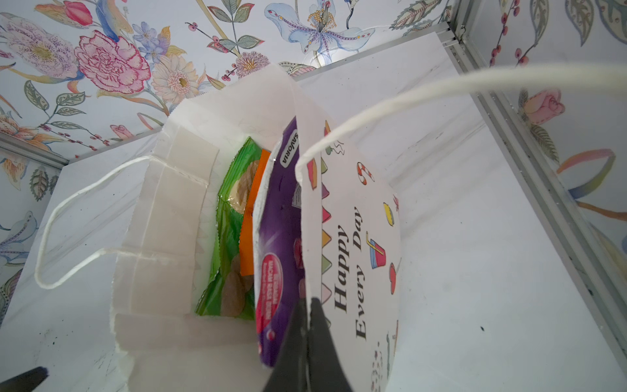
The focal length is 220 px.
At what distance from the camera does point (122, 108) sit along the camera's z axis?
58.3cm

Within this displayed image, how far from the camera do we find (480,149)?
1.145 feet

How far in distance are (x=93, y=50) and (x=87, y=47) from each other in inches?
0.42

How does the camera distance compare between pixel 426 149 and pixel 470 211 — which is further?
pixel 426 149

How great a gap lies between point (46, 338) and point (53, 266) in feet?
0.512

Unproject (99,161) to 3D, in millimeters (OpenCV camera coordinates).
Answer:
(-608, -71, 642)

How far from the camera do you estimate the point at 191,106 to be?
0.194 metres

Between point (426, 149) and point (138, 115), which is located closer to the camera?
point (426, 149)

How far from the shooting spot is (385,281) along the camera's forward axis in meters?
0.190

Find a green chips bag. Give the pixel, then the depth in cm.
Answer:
(227, 220), 21.2 cm

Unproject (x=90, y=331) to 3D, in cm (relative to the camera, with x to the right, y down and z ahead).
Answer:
(-43.5, 27.1, 44.2)

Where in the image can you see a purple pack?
(278, 220)

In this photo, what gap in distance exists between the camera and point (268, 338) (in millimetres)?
90

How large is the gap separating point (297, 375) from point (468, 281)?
0.331 metres

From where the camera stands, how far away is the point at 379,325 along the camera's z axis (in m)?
0.162

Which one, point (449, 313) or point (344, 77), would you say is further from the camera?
point (344, 77)

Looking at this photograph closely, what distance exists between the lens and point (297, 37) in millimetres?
489

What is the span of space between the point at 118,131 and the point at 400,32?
80.5 cm

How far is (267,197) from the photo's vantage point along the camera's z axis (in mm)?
112

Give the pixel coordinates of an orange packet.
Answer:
(252, 203)
